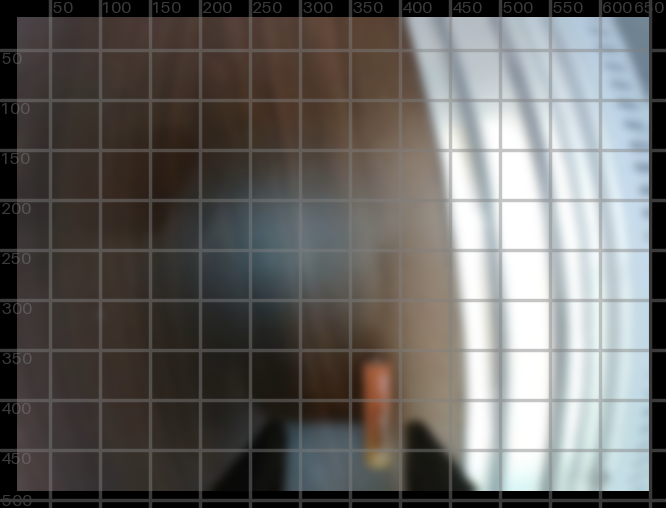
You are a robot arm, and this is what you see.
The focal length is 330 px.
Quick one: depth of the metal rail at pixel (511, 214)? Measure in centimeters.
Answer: 11.5 centimetres
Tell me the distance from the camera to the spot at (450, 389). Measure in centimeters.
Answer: 11.6 centimetres
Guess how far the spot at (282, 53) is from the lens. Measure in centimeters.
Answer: 11.9 centimetres
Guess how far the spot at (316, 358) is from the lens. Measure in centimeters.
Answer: 11.8 centimetres
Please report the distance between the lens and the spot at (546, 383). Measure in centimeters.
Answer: 11.4 centimetres
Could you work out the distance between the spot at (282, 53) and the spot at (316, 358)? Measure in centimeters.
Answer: 12.4 centimetres
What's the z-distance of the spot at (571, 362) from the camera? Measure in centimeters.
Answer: 11.3 centimetres
